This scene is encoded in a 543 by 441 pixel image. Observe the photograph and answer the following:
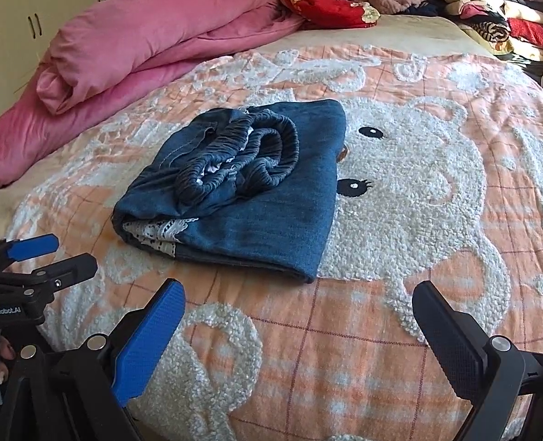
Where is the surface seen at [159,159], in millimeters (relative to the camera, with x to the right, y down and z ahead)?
(-107, -56, 251)

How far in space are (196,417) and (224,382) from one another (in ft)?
0.133

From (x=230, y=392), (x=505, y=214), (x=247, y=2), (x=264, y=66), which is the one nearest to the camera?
(x=230, y=392)

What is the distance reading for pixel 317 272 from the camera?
7.99 inches

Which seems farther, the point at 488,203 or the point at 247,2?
the point at 247,2

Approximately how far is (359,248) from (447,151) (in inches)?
6.37

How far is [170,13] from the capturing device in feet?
1.695

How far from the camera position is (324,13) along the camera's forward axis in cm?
83.6

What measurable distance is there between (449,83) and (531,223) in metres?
0.341

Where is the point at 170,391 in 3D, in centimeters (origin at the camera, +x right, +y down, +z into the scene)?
(-7.9, 12.8, 17.5)

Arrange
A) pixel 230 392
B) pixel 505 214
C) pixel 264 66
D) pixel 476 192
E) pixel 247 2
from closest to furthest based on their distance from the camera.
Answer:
1. pixel 230 392
2. pixel 505 214
3. pixel 476 192
4. pixel 264 66
5. pixel 247 2

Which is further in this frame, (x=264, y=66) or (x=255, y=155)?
(x=264, y=66)

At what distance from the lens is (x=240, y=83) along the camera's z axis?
51.1cm

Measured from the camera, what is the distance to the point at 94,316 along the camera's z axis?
22.1 cm

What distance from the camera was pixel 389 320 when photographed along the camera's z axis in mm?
166

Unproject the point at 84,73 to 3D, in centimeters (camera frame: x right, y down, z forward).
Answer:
(-40.2, -29.6, 43.7)

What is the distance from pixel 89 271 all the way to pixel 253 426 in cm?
15.4

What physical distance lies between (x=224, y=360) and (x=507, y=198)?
0.278 metres

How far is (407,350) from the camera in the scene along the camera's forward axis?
15.0 centimetres

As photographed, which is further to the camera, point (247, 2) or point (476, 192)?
point (247, 2)

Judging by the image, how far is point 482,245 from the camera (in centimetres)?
17.7

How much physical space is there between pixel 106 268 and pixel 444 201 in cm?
32.4

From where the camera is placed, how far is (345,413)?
0.462 ft
